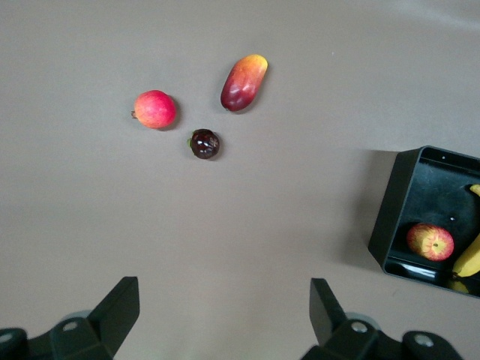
Up or down in image to aim the fingers at the small dark round fruit @ (204, 142) = up
L/R offset from the gripper to the small dark round fruit @ (204, 142) (metres; positive means right) = -0.065
tool tip to the small dark round fruit @ (204, 142) along axis (metres) = 0.416
